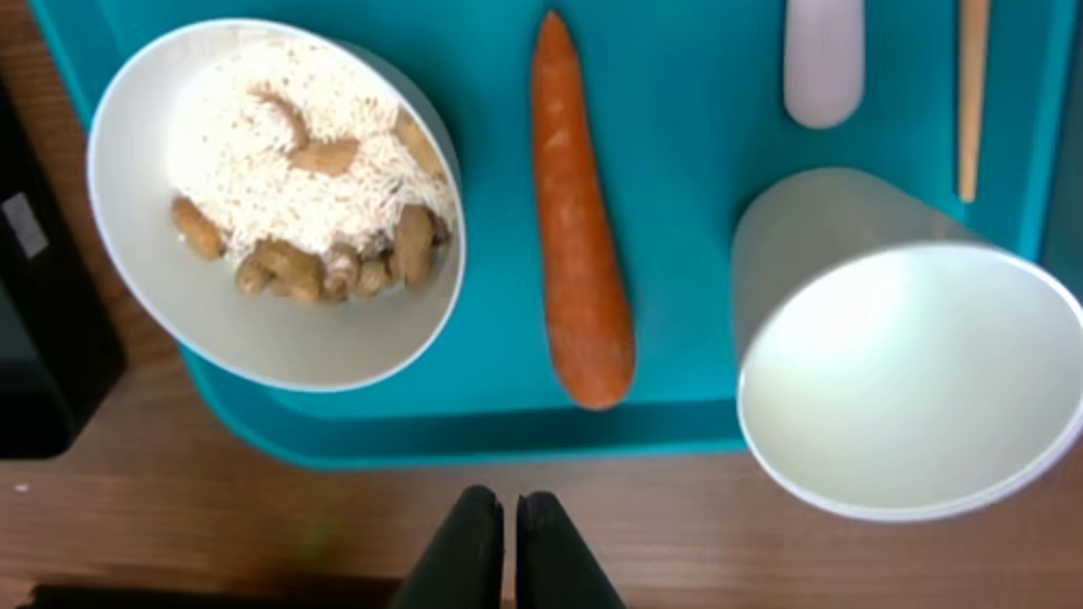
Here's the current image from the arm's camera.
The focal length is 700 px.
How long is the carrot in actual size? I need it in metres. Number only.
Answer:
0.126
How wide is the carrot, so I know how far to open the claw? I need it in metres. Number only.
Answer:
0.021
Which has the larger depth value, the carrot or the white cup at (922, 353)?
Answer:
carrot
